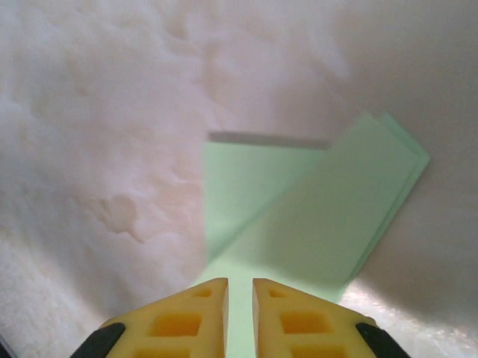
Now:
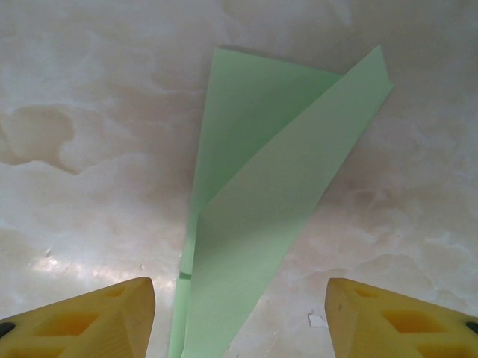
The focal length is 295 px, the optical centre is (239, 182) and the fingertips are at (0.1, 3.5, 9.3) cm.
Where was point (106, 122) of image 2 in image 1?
[152, 207]
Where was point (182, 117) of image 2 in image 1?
[195, 203]
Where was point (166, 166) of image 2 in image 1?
[189, 245]
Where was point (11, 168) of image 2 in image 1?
[116, 235]
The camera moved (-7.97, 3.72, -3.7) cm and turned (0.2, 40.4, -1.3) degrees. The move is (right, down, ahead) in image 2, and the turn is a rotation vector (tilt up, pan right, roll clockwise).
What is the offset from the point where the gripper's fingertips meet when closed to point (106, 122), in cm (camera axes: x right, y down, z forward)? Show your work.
Match in image 1: (152, 207)
Lens distortion: small
Without the rotation = (152, 207) rotated by (-0.2, -40.4, 1.3) degrees = (-214, 220)
Parallax in x = -214 - 106 = -320 px
Pixels from centre = -214 - 239 = -453 px
Depth = (focal length * move right - pixels from centre * move ahead) / parallax = (295 * (-7.97) - (-453) * (-3.7)) / (-320) = (-2351.15 - 1676.1) / (-320) = -4027.25 / (-320) = 12.6 cm
Right of the camera = (x - centre x) * depth / focal length = (106 - 239) * 12.6 / 295 = -5.7 cm
Down from the camera = (y - centre y) * depth / focal length = (122 - 182) * 12.6 / 295 = -2.6 cm
From the fingertips = (right, down, depth) - fingertips = (-5.7, -2.6, 12.6) - (0.1, 3.5, 9.3) = (-5.8, -6.1, 3.3) cm
Between the fingers? no
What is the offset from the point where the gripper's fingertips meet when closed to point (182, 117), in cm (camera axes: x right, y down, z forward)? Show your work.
Match in image 1: (195, 203)
Lens distortion: small
Without the rotation = (195, 203) rotated by (-0.2, -40.4, 1.3) degrees = (-100, 210)
Parallax in x = -100 - 182 = -282 px
Pixels from centre = -100 - 239 = -339 px
Depth = (focal length * move right - pixels from centre * move ahead) / parallax = (295 * (-7.97) - (-339) * (-3.7)) / (-282) = (-2351.15 - 1254.3) / (-282) = -3605.45 / (-282) = 12.8 cm
Right of the camera = (x - centre x) * depth / focal length = (182 - 239) * 12.8 / 295 = -2.5 cm
Down from the camera = (y - centre y) * depth / focal length = (117 - 182) * 12.8 / 295 = -2.8 cm
From the fingertips = (right, down, depth) - fingertips = (-2.5, -2.8, 12.8) - (0.1, 3.5, 9.3) = (-2.6, -6.3, 3.5) cm
Between the fingers? no
